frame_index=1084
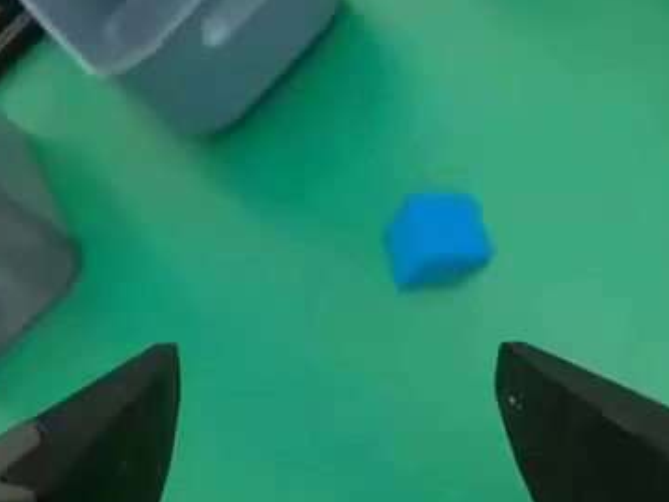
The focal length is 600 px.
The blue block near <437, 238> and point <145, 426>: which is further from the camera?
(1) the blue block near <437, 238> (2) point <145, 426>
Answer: 1
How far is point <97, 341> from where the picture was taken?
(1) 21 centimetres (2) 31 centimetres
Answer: 2
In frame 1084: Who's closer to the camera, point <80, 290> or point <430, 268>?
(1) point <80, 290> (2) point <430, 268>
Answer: 2
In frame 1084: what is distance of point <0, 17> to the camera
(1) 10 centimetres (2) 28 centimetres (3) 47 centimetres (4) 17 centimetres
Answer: 3
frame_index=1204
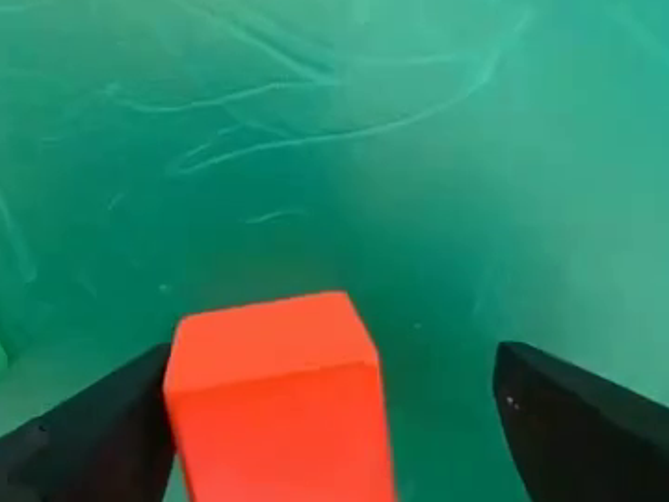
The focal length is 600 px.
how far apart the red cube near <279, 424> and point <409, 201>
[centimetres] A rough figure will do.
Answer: 5 centimetres.
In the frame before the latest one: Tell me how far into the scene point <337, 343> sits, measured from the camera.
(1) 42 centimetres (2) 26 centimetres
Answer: 2
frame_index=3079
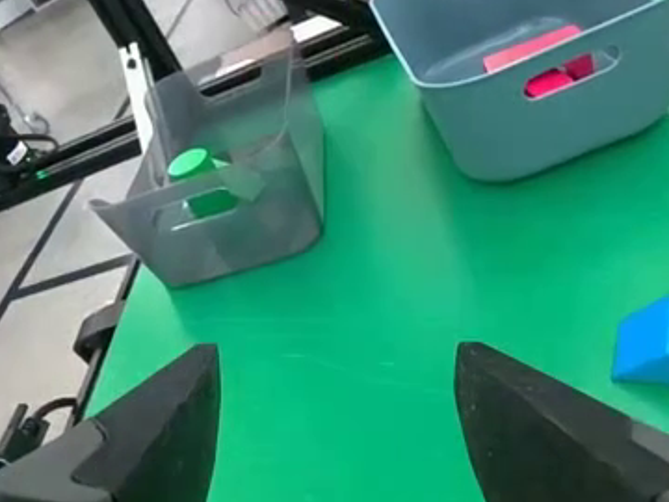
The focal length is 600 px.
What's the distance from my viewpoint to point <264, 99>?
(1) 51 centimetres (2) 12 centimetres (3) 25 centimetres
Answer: 1
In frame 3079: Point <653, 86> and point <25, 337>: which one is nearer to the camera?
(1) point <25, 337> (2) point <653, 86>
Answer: 2
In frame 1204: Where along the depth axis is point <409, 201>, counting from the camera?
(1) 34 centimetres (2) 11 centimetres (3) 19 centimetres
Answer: 2
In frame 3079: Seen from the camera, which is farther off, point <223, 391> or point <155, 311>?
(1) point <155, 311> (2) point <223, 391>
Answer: 1
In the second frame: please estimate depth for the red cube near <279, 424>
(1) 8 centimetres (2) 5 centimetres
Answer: 1
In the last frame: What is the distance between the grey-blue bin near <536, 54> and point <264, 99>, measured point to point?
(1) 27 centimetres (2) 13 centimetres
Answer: 1
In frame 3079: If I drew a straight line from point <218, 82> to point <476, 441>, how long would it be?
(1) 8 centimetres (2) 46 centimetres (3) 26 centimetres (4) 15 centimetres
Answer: 2
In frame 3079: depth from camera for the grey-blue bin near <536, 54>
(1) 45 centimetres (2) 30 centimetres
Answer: 2
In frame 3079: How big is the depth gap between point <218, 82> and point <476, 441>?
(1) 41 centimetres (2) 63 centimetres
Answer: 1
